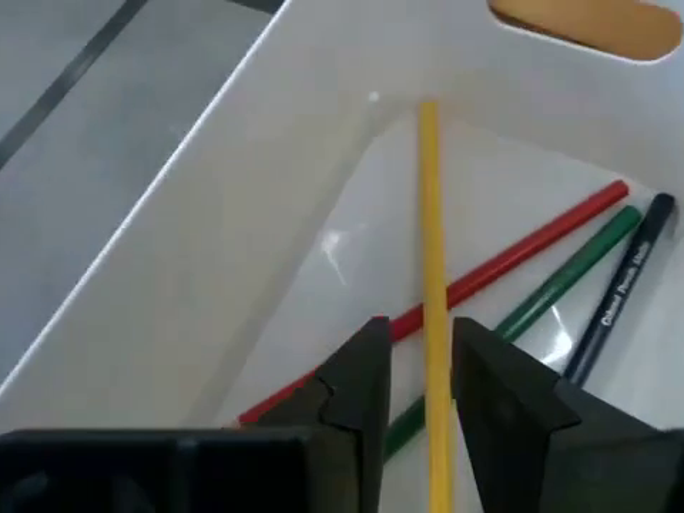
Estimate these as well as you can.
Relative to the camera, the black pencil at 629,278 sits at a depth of 149 millimeters.
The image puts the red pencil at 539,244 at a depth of 160 millimeters.
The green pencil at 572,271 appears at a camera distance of 154 millimeters.
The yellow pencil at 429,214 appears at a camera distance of 172 millimeters.
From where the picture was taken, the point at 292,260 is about 179 millimeters away.
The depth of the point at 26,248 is 1298 millimeters.
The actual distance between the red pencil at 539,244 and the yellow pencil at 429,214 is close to 41 millimeters.
